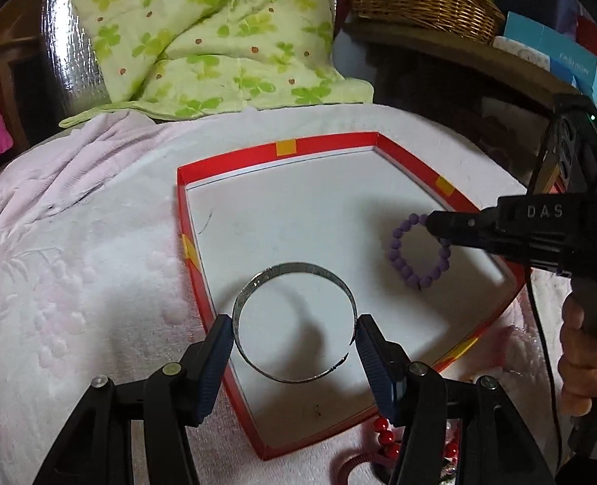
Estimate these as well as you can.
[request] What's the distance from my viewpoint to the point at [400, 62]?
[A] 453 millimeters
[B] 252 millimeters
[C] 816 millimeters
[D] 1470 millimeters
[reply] [C]
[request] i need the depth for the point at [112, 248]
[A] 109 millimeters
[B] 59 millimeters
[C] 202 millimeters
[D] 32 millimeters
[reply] [C]
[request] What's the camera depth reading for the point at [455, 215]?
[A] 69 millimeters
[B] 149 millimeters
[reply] [B]
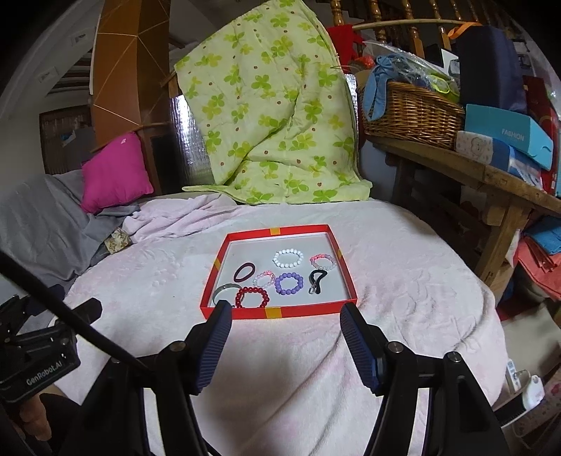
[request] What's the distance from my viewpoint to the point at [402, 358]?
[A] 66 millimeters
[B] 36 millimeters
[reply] [A]
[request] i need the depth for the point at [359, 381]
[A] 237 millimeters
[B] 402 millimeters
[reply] [A]
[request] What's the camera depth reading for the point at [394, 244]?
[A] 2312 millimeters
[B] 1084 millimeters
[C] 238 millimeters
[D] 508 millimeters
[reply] [D]
